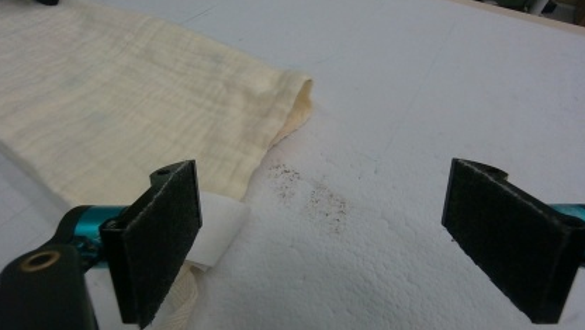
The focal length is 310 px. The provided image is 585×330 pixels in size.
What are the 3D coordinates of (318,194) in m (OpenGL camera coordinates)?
(0.013, -0.015, -0.158)

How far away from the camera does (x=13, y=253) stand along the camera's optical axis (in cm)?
12.6

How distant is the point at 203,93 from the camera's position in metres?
0.21

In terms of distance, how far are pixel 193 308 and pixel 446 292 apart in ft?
0.34

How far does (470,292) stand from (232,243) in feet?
0.34

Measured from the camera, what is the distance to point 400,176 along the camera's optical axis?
0.550ft

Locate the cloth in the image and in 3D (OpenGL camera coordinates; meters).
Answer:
(118, 101), at (-0.114, 0.041, -0.198)

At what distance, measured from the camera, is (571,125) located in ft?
0.65

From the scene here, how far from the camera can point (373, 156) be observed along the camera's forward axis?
17.6 centimetres

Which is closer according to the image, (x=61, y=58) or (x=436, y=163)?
(x=436, y=163)

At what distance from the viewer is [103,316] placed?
0.12m

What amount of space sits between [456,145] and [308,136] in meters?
0.09

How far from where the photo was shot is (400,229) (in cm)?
14.7

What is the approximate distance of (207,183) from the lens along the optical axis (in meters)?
0.16

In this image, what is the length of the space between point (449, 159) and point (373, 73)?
0.09 metres

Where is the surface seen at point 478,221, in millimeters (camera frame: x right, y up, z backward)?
(51, -15, -83)

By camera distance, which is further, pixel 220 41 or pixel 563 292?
pixel 220 41

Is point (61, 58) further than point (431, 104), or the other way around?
point (61, 58)
